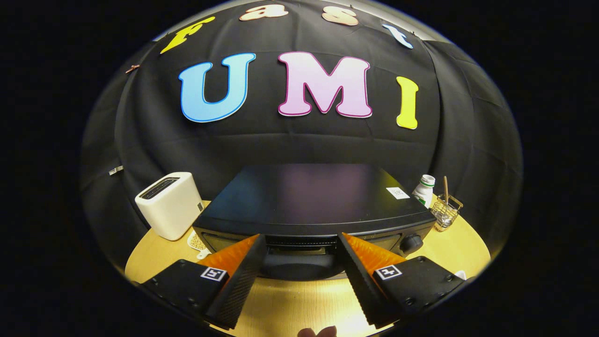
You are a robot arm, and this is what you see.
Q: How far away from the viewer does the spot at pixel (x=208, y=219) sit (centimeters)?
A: 15.4
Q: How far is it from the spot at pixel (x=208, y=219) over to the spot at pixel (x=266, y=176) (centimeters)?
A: 14.0
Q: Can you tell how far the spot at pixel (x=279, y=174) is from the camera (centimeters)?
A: 27.5
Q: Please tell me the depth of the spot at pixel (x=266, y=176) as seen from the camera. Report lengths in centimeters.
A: 27.1
